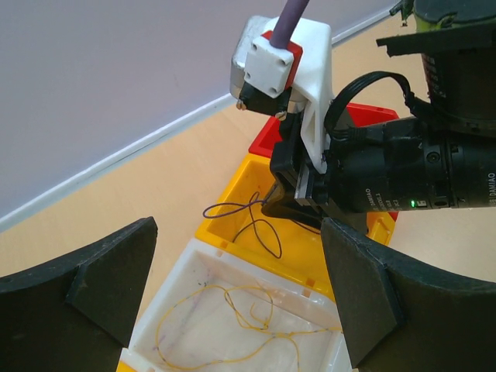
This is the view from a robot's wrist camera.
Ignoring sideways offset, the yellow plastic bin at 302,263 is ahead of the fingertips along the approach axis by 7.2 cm.
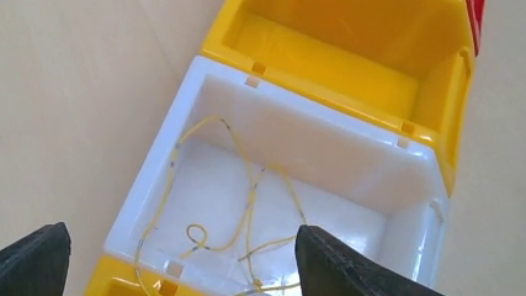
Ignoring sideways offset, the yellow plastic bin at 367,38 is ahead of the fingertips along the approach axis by 23.1 cm.
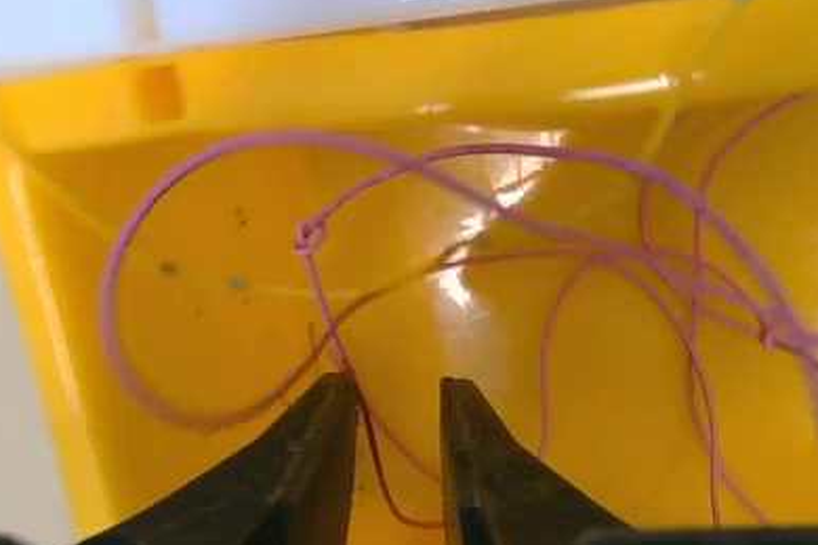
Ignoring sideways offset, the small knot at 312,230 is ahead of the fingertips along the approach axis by 4.3 cm.
